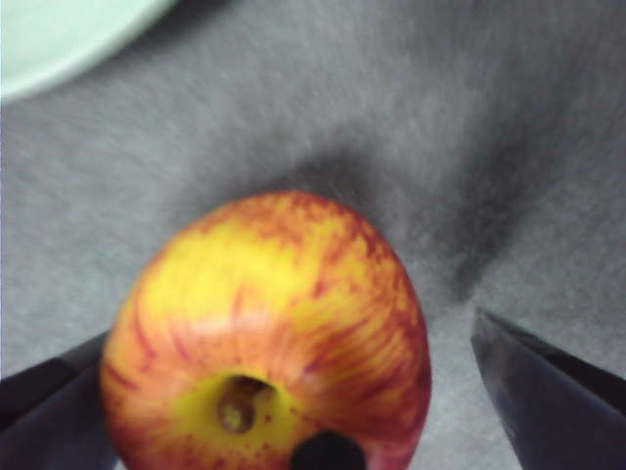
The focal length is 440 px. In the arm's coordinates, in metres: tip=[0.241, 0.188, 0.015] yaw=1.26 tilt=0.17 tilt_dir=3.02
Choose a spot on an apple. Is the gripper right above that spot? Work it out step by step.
Apple: pixel (264, 324)
Spot straight below the gripper: (320, 318)
Offset right in the picture: about -0.008 m
Offset up in the picture: about 0.023 m
Picture right, in the arm's axes = (cos(yaw), sin(yaw)) = (cos(1.26), sin(1.26)) = (0.306, 0.952)
Picture up, in the arm's axes = (-sin(yaw), cos(yaw)) = (-0.952, 0.306)
Move = offset right * picture right + offset up * picture up = -0.008 * (0.306, 0.952) + 0.023 * (-0.952, 0.306) = (-0.024, -0.001) m
Goal = tip + move = (0.241, 0.188) + (-0.024, -0.001) = (0.217, 0.187) m
Length of the move = sqrt((-0.024)^2 + (-0.001)^2) = 0.024 m
Lined up (within 0.02 m)? 0.024 >= 0.02, so no
